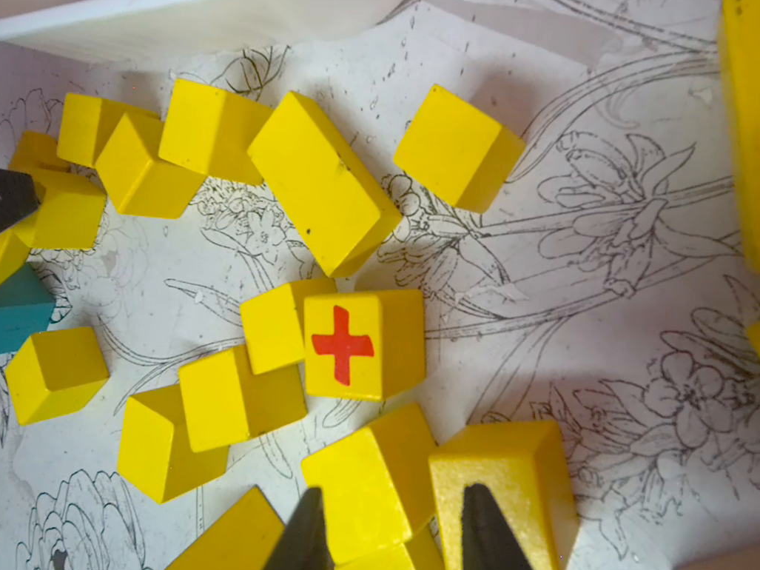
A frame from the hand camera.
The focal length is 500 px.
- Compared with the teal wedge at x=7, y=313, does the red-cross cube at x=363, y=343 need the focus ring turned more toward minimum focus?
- yes
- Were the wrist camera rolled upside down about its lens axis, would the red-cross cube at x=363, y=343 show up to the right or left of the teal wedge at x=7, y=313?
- left
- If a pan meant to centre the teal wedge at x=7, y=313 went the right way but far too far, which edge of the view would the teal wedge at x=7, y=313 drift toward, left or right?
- right
